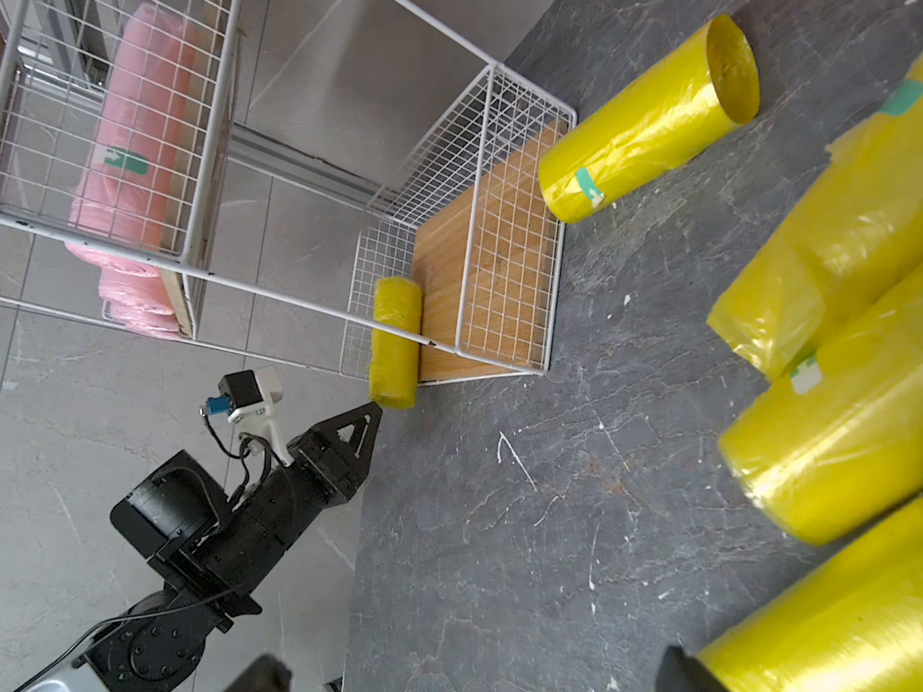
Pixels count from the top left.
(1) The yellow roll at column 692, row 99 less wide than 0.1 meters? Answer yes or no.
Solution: yes
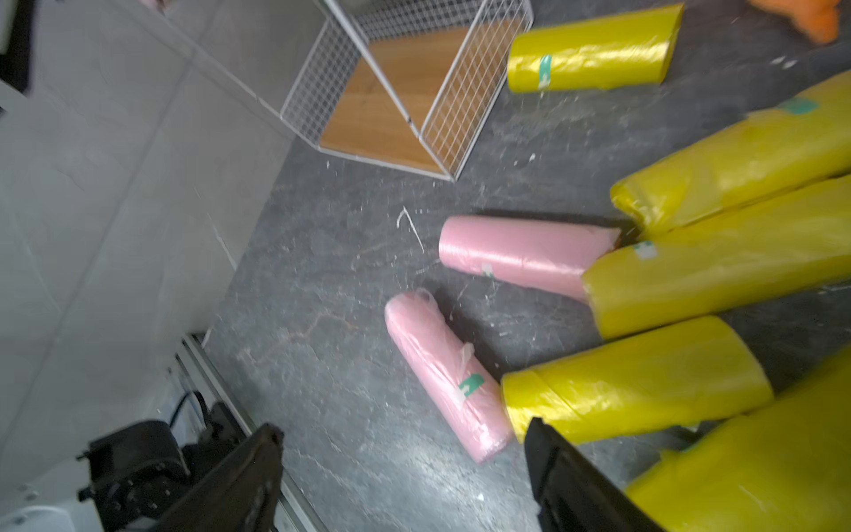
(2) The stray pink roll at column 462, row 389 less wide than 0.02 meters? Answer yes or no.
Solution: no
